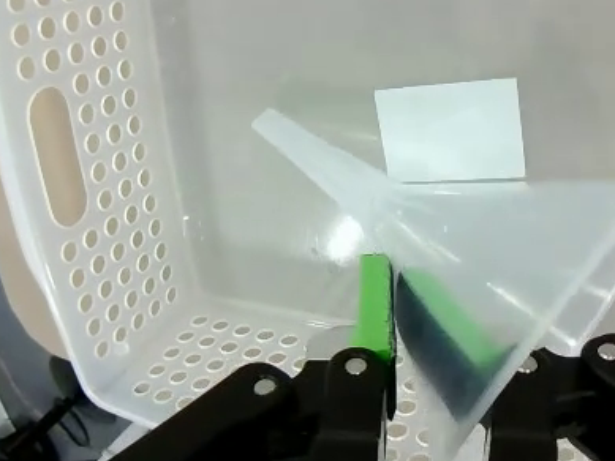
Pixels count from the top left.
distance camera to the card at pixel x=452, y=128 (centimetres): 19.4
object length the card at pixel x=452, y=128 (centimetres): 4.9
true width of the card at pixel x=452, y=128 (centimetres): 3.4
